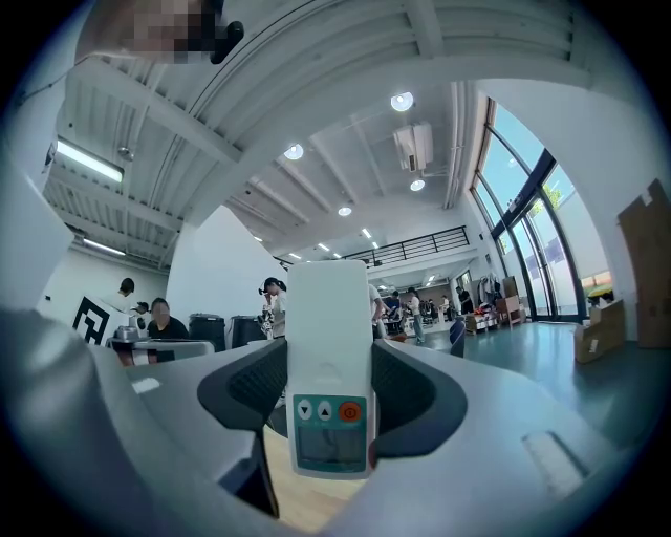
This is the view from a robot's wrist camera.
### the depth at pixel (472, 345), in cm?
243.8 cm.

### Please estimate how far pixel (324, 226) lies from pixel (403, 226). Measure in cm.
371.1 cm.

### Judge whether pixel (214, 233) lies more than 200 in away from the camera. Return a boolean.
False

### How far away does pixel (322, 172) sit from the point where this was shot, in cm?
554.8 cm.

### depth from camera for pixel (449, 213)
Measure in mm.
5225 mm.

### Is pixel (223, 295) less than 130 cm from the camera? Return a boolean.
False

